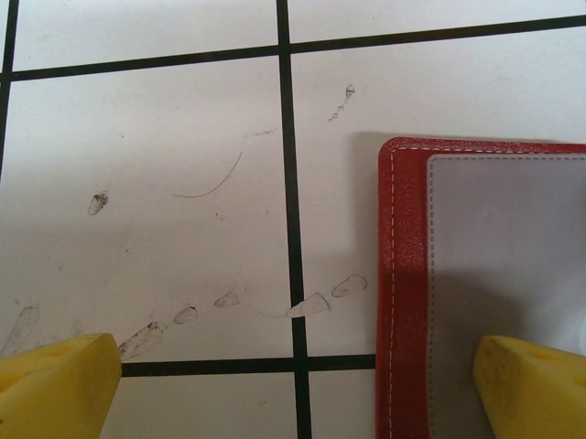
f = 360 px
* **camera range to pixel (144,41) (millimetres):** 126
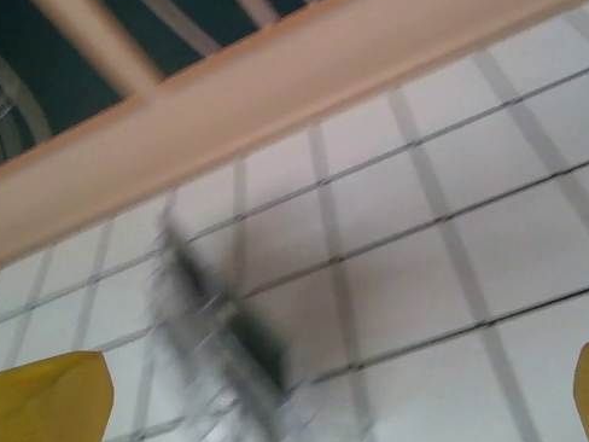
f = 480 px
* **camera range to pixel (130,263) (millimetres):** 564
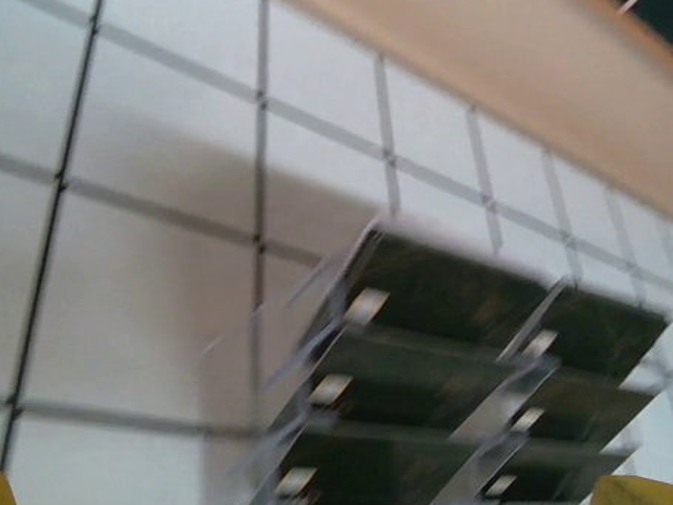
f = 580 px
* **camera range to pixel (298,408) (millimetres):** 187
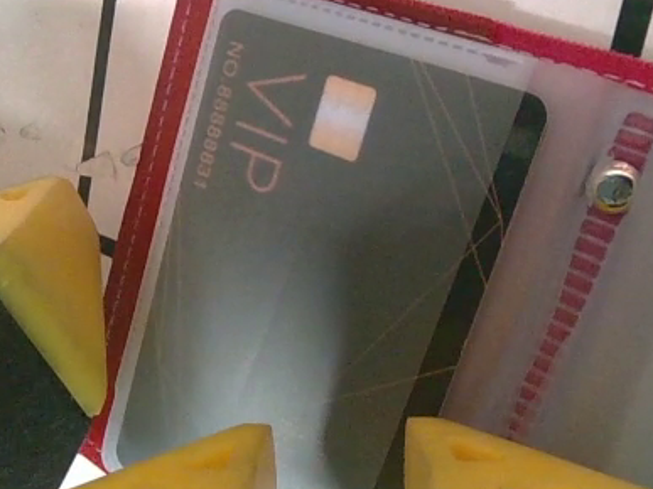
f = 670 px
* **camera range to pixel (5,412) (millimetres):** 92
